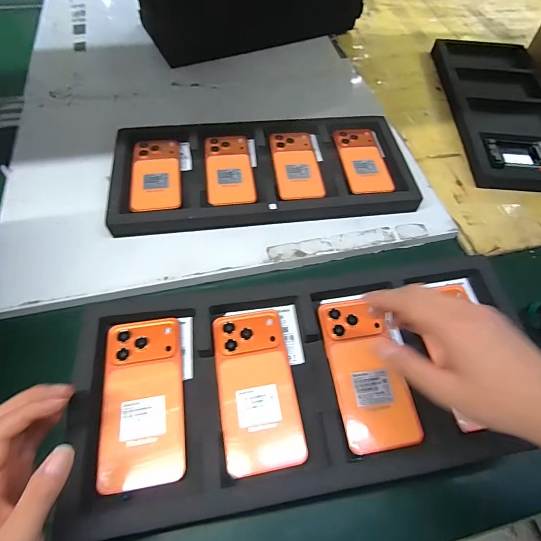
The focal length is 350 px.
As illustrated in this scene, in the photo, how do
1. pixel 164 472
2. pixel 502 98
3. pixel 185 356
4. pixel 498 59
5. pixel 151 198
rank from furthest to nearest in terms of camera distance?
pixel 498 59
pixel 502 98
pixel 151 198
pixel 185 356
pixel 164 472

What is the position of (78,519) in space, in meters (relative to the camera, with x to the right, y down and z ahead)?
(-0.160, 0.210, 0.300)

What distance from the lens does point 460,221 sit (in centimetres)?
58.2

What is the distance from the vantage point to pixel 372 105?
75.7cm

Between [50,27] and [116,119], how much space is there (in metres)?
0.369

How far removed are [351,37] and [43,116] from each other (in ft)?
2.379

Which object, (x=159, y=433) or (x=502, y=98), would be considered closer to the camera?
(x=159, y=433)

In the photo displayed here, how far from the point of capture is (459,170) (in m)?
0.654

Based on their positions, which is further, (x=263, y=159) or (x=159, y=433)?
(x=263, y=159)

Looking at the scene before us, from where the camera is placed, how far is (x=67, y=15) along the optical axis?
89.1cm

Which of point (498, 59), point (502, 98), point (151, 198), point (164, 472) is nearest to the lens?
point (164, 472)

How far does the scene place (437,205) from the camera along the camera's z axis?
1.911ft

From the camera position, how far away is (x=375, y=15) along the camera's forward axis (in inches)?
38.14

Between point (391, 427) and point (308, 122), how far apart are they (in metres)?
0.530

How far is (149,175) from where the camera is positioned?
0.585m

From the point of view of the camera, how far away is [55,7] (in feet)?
2.974

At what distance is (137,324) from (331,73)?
0.706m

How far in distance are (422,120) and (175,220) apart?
557 millimetres

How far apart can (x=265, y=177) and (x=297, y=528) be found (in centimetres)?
48.4

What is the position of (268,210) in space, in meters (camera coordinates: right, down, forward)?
(-0.001, -0.089, 0.536)

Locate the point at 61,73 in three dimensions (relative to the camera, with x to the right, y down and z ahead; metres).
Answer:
(-0.424, -0.401, 0.758)

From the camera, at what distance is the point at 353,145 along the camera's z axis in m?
0.634

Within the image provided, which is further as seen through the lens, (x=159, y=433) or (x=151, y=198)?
(x=151, y=198)
